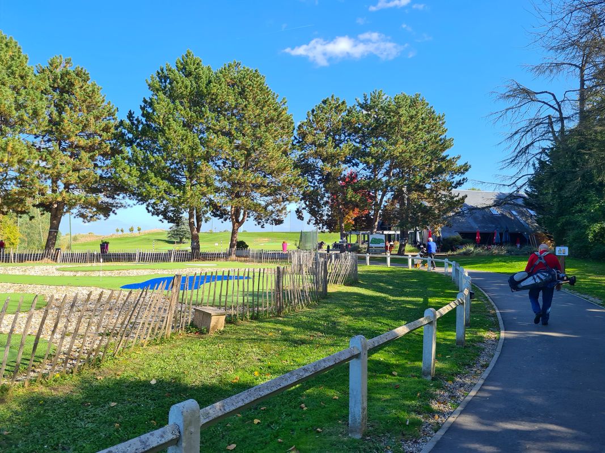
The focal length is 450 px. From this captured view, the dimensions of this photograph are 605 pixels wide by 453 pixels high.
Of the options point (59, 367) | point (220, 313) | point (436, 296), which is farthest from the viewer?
point (436, 296)

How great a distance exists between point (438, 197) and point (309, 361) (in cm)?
3819

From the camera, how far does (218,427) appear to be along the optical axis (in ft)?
15.9

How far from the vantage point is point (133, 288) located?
16859mm

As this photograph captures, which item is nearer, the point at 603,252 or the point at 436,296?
the point at 436,296

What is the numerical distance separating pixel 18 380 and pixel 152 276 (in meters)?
16.7

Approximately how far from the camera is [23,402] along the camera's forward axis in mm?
5375

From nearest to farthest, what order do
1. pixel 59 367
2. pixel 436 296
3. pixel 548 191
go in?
pixel 59 367
pixel 436 296
pixel 548 191

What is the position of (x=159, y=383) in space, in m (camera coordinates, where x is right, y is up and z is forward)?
(-1.95, -2.14, 6.18)

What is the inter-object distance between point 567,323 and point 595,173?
8151 millimetres

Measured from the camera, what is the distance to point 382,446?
425 centimetres

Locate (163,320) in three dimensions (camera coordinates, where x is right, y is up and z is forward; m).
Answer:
(-2.62, -1.78, 8.53)

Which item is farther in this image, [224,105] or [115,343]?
[224,105]

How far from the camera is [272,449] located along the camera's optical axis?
4.30 m

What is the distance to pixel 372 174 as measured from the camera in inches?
1690

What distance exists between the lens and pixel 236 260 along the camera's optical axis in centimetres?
3850

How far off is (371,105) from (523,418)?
41.7 m

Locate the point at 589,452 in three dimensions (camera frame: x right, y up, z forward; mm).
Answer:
(2581, -2037, 4070)

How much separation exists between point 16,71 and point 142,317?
3317 cm

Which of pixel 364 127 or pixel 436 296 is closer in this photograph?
pixel 436 296

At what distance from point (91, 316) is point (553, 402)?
20.1 ft

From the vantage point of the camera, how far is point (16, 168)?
1257 inches

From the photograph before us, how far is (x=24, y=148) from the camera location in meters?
31.1
